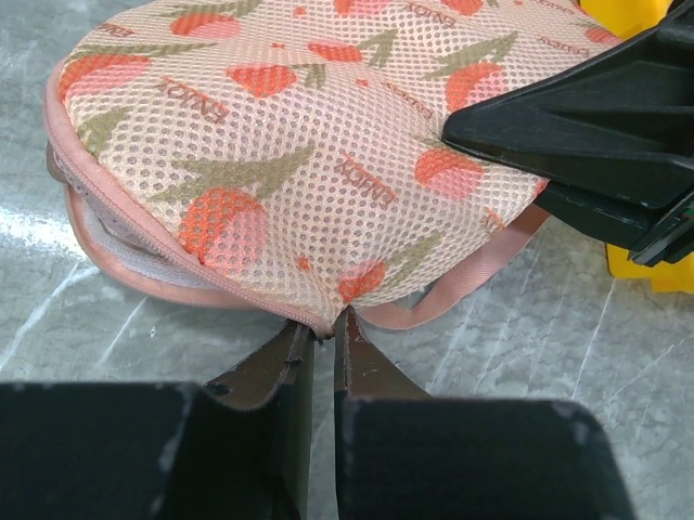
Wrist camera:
[request] Which is closer to the camera if you compare the spot at (226,352) and the spot at (257,46)? Tell me briefly.
[reply] Closer: the spot at (257,46)
[request] What's the z-distance of the spot at (322,104) from the camera, in centimetres? Tell me briefly.
[reply] Roughly 13.5 cm from the viewpoint.
[request] From the camera's point of view, how much farther is the spot at (333,43) than the spot at (672,205), in centimetres? Tell me briefly.
[reply] I'd say 2.2 cm.
